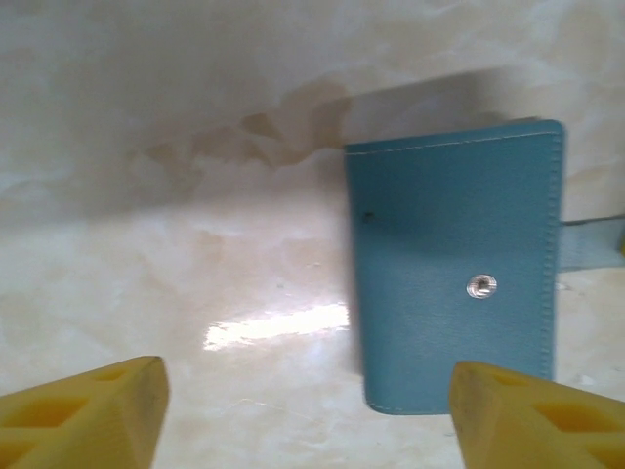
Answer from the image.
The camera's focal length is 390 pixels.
how far left-right is the card holder at [454, 214] relative to the hand
(in millimeters)
Right: 49 millimeters

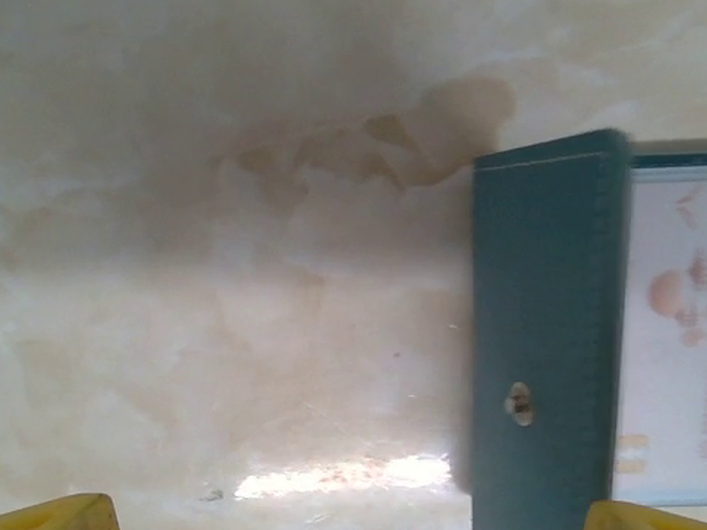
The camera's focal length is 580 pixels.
how far left-right is the thin whitish credit card at [701, 230] relative to the hand
(in millimeters)
Right: 96 millimeters

